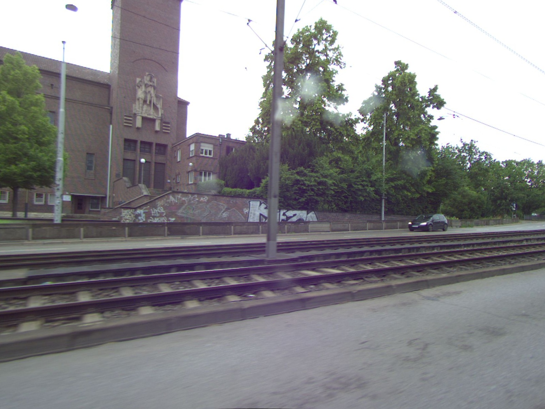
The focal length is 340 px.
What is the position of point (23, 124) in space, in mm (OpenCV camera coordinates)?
(-16322, -5045, 21362)

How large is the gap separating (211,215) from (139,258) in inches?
566

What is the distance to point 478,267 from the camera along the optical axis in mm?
7772

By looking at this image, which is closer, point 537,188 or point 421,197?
point 421,197

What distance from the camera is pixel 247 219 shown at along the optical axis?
2187 centimetres

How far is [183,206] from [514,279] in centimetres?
1788

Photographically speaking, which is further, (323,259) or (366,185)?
(366,185)

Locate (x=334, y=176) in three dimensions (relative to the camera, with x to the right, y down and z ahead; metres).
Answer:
(5.25, -2.32, 28.69)

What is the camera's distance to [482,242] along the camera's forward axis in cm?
1523

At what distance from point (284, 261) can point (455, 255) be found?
6117 mm

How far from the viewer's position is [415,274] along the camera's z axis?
21.6 feet

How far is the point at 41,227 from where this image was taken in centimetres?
1540

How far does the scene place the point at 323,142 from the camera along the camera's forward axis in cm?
3298

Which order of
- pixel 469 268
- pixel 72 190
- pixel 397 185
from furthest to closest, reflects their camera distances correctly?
pixel 72 190
pixel 397 185
pixel 469 268

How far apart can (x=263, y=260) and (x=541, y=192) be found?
317 feet

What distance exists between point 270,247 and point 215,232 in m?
12.4

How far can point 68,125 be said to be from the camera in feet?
130

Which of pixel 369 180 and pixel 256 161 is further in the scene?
pixel 369 180

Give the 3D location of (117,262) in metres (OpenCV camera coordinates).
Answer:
(-3.28, 1.17, 6.92)

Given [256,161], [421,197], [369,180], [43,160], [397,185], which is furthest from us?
[421,197]

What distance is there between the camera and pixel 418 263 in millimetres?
8189

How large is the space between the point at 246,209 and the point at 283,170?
442cm

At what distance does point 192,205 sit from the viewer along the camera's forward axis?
21754 mm
